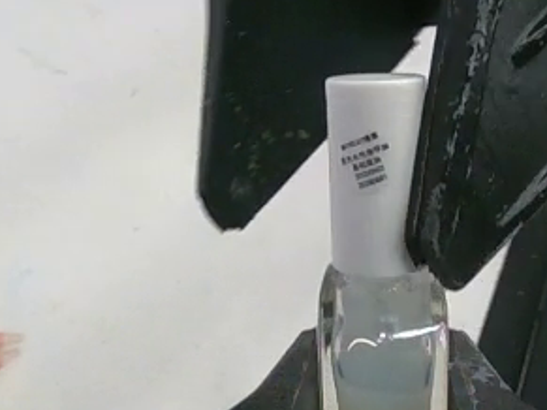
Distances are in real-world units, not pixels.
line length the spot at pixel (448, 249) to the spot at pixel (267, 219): 45.9 cm
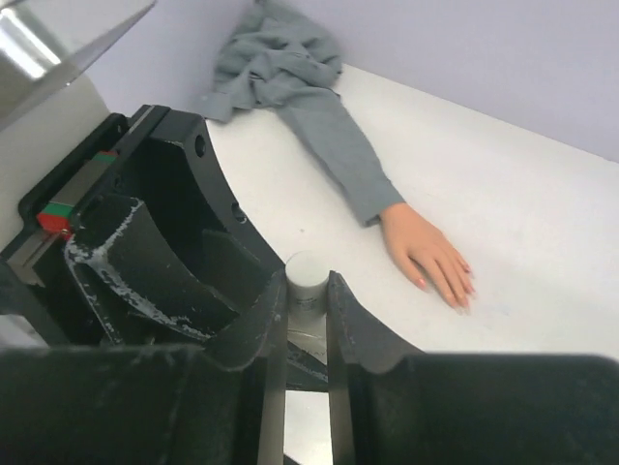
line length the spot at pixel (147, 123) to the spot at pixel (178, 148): 1.5 cm
